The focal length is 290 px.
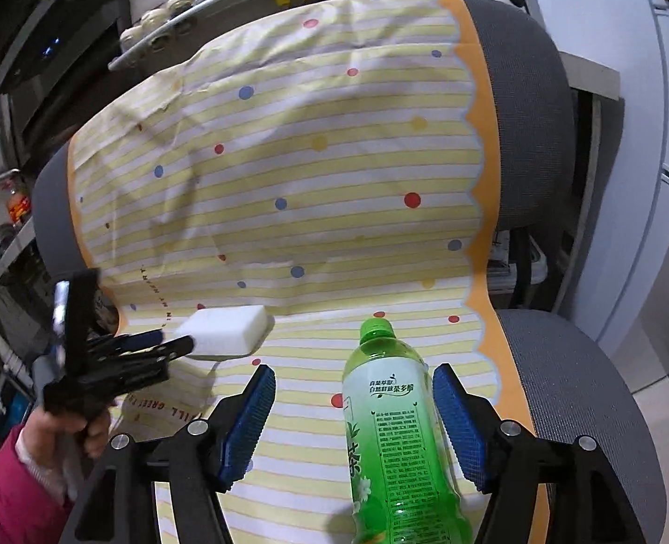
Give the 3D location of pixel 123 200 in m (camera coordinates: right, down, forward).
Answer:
(-0.280, -0.102, 0.299)

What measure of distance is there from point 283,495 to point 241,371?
13.9cm

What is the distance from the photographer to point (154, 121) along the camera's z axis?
0.252 meters

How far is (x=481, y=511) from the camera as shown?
0.122 metres

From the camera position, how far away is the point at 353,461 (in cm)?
14.1

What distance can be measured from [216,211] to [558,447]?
1.056 feet

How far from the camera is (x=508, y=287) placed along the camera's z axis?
11.91 inches

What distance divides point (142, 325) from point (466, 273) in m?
0.491

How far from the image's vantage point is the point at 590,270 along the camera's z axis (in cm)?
40.3

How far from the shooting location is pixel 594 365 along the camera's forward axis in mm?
173

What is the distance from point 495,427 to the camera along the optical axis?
68mm

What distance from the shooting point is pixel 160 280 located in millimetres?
355

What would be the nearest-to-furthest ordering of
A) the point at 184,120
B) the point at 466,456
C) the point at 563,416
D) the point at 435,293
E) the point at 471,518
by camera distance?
the point at 466,456 < the point at 471,518 < the point at 563,416 < the point at 184,120 < the point at 435,293

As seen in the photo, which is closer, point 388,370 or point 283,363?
point 388,370

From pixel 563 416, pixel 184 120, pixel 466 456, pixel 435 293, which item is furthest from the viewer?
pixel 435 293

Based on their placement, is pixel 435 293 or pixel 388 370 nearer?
pixel 388 370

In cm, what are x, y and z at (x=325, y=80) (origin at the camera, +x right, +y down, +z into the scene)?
(-1.1, -17.6, 22.2)

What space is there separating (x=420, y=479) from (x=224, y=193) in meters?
0.288

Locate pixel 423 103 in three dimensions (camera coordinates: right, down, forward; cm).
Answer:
(7.5, -15.3, 21.7)

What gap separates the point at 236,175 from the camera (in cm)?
26.1

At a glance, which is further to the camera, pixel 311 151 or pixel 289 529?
pixel 311 151

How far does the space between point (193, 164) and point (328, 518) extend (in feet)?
1.107

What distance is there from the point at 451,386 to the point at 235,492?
7.37 inches
